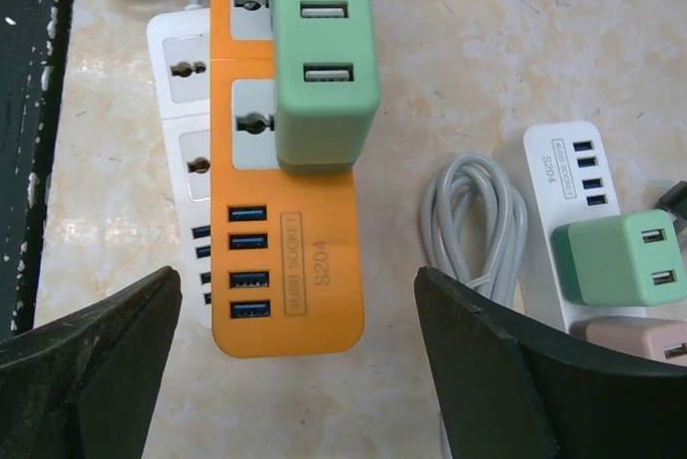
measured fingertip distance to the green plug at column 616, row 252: 143 millimetres.
